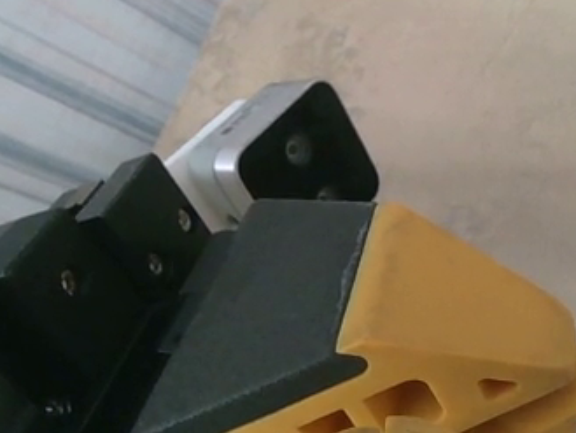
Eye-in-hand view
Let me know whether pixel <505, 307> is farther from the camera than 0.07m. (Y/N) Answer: Y
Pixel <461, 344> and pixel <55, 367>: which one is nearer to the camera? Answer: pixel <461, 344>
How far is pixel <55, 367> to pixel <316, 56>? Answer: Somewhere around 0.413m.
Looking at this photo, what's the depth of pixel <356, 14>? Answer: It's 0.490m away.
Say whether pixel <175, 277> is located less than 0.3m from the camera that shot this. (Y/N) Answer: Y
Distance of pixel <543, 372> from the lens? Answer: It's 0.097m away.
